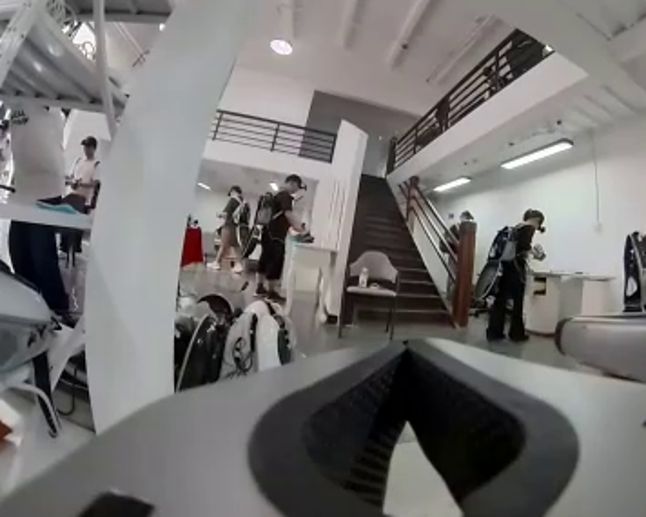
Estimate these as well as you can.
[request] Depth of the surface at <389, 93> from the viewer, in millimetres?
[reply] Roughly 5665 mm.
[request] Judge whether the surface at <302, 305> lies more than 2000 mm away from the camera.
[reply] yes
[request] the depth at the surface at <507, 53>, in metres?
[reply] Roughly 2.157 m from the viewpoint.
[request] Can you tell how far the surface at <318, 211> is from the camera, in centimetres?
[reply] Estimated at 419.4 cm.
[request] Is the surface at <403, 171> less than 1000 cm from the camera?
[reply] yes
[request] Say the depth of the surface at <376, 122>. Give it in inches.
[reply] Close to 233.4 in.
